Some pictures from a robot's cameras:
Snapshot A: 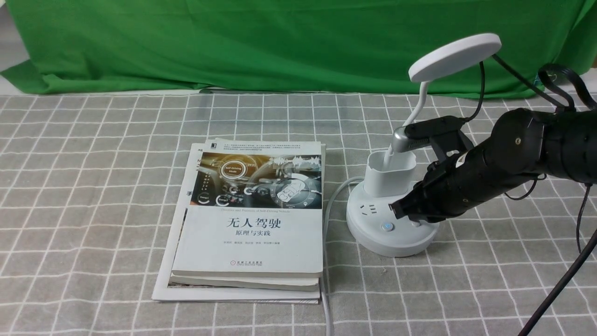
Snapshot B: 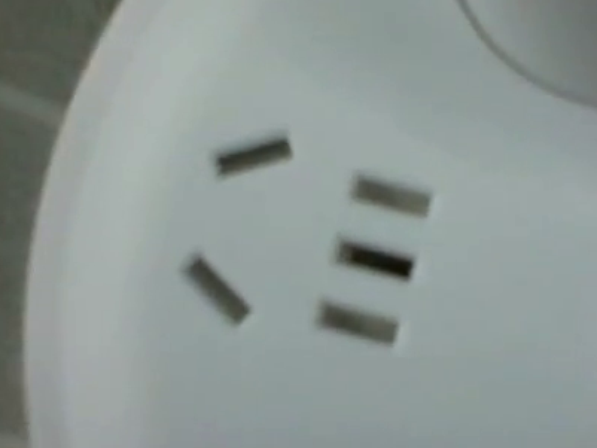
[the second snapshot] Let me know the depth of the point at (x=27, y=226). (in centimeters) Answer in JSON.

{"answer_cm": 17.1}

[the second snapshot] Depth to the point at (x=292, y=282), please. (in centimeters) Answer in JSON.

{"answer_cm": 13.9}

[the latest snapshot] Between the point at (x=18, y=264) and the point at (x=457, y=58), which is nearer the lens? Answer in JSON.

{"answer": "point at (x=457, y=58)"}

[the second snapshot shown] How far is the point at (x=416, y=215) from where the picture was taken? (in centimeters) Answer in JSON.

{"answer_cm": 13.8}

